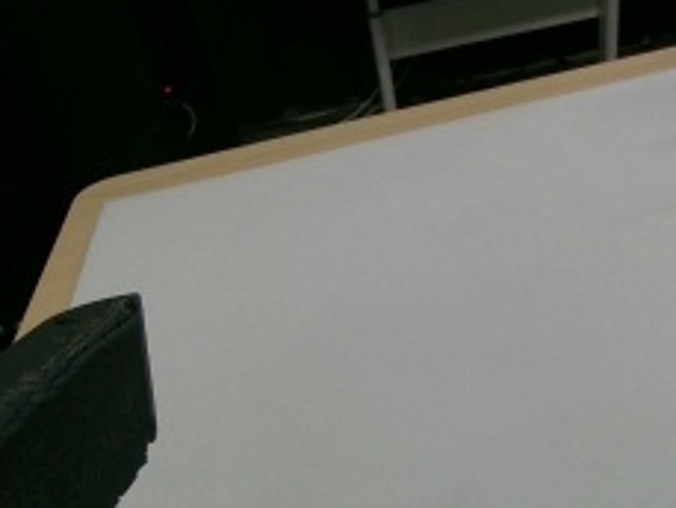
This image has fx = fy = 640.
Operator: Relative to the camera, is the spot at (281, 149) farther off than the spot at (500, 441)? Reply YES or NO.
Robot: YES
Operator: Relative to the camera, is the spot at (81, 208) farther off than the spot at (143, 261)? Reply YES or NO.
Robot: YES
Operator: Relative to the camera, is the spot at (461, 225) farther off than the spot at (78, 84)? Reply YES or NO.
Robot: NO
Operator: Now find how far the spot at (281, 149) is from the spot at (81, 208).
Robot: Straight line: 0.131 metres.
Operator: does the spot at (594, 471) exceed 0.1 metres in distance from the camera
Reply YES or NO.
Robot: YES
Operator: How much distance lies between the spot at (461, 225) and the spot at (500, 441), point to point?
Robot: That's roughly 0.129 metres.
